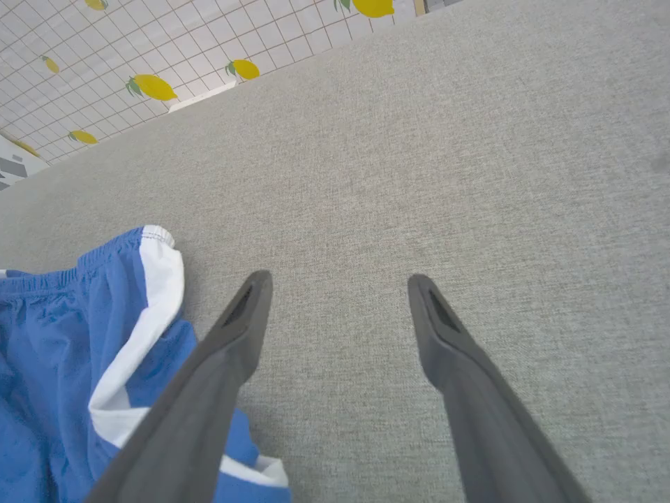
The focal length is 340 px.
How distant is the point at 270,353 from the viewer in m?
0.183

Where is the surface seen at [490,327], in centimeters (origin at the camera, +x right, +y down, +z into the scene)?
(6.8, 3.3, 15.3)

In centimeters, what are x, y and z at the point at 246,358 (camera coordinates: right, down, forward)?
(-2.1, 2.6, 8.3)

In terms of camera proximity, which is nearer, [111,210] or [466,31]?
[466,31]

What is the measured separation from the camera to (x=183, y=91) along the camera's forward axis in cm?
89.7

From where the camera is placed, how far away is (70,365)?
19.9 cm

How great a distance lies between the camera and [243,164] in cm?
27.3

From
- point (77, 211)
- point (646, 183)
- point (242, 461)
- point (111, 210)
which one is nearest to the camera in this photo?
point (242, 461)

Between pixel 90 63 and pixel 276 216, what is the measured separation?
939mm

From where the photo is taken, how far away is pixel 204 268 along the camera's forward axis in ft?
0.753

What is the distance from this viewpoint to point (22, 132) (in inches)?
39.87

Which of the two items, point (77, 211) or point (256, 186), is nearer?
point (256, 186)

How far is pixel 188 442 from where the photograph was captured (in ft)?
0.196

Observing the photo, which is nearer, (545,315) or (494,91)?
(545,315)

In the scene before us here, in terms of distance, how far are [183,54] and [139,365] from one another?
0.864 meters

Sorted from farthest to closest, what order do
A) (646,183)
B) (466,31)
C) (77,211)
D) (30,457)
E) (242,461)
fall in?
(77,211) → (466,31) → (30,457) → (646,183) → (242,461)

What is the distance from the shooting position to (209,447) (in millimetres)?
64

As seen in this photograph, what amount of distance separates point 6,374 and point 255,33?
799mm

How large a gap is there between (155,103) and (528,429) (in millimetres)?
1107

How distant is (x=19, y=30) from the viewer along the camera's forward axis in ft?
2.475

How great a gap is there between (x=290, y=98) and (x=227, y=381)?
0.945 ft

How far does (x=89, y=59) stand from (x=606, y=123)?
41.88 inches

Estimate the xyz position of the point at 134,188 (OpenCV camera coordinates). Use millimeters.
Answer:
(-189, -59, 319)
